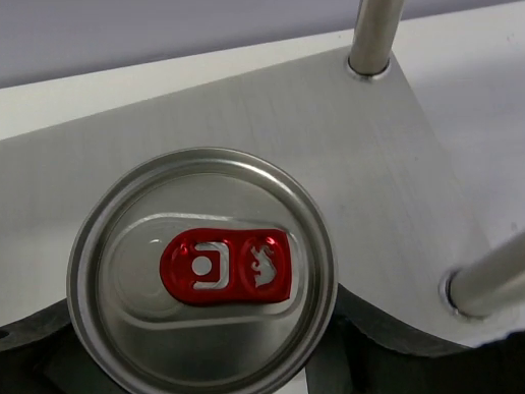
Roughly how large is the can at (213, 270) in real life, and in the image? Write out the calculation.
Actual size ≈ 5.0 cm
Edge pixels: (109, 375), (298, 185)
Apparent size = √((298 − 109)² + (375 − 185)²) = 268 px
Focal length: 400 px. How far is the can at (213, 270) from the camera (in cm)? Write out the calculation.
Distance = focal length × actual size / apparent size = 400 × 5.0 / 268 = 7.5 cm
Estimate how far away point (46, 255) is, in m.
0.240
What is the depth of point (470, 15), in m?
0.352
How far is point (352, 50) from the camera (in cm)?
25.5
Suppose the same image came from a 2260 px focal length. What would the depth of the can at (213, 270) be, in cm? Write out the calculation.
Distance = focal length × actual size / apparent size = 2260 × 5.0 / 268 = 42.2 cm
